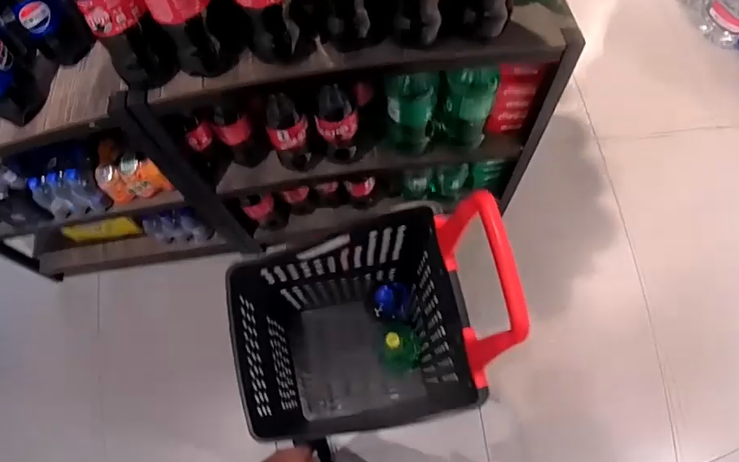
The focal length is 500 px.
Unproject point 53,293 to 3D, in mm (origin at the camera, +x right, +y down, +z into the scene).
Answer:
(-1093, 221, 1472)

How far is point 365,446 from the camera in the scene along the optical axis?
1279 millimetres

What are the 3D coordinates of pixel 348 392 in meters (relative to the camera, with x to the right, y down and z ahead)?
(-0.065, 0.467, 1.399)

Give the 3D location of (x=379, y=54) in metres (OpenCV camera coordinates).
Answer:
(0.012, -0.283, 0.774)

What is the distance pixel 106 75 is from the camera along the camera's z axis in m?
0.778

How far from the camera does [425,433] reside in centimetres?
126.8

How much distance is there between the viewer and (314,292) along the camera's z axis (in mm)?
1285

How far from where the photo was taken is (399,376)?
4.406 ft

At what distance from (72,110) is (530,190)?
4.376 feet

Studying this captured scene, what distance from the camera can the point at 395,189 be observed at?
140.0cm

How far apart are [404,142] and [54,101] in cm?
72.9

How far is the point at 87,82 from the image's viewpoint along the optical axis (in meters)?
0.779

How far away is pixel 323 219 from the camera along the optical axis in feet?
4.485

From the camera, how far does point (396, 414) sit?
1.264 m
